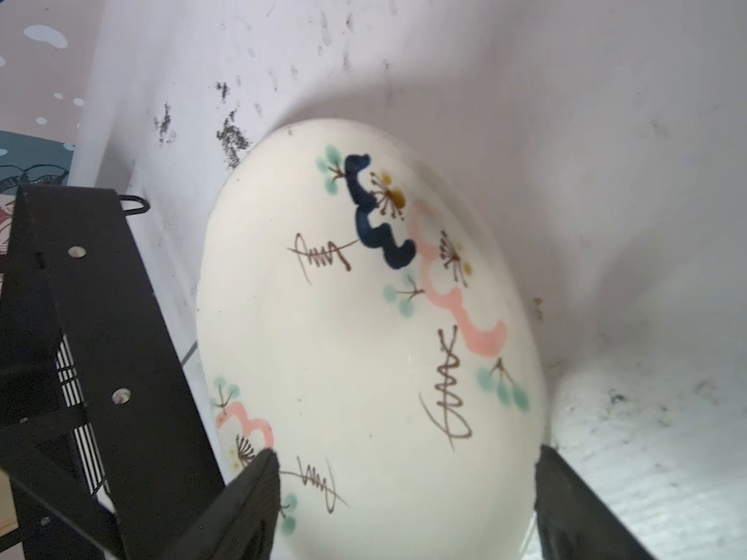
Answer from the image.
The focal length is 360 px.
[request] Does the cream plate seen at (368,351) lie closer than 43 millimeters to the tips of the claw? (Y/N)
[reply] N
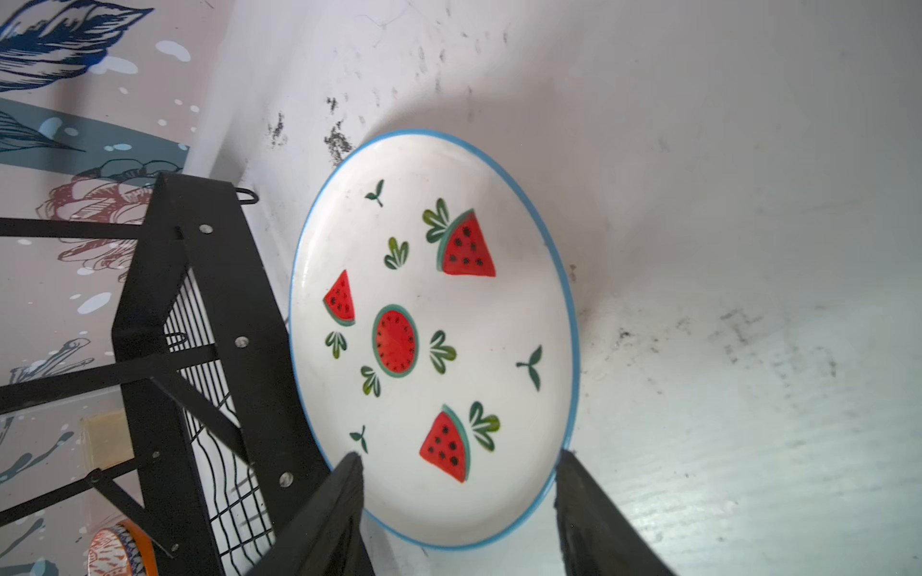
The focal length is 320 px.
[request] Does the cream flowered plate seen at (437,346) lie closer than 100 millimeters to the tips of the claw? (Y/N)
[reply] Y
